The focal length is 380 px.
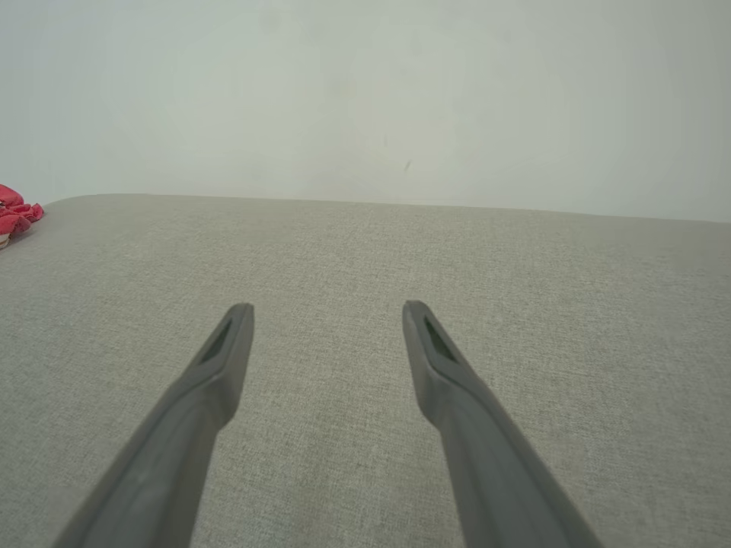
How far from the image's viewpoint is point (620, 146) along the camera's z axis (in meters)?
0.494

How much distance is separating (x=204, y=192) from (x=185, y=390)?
69.0cm

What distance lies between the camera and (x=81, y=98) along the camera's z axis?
0.656 m

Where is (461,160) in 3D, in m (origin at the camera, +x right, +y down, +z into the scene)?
(0.137, -0.161, 0.552)

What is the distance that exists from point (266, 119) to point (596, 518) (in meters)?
0.617

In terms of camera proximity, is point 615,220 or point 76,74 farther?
point 76,74

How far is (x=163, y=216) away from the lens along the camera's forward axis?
42.5 cm

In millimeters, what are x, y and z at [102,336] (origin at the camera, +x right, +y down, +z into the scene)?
(-186, 43, 245)

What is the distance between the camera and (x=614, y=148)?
0.497 metres

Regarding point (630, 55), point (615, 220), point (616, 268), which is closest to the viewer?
point (616, 268)

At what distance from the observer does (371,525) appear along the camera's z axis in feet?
0.483

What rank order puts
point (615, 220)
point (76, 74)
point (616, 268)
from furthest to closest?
1. point (76, 74)
2. point (615, 220)
3. point (616, 268)

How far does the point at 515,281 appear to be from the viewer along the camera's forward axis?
27.6 centimetres

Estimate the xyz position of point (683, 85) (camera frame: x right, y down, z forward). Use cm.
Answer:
(36.6, -21.7, 44.9)

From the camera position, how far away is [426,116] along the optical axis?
535mm

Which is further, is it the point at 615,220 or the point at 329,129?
the point at 329,129

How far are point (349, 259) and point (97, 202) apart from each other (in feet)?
1.420

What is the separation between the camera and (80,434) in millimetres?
186

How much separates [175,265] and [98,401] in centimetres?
14.0

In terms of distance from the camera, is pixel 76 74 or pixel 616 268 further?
pixel 76 74

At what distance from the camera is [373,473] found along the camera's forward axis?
16.4 cm

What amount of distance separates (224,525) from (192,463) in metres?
0.120

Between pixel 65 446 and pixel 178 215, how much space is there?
0.300 metres
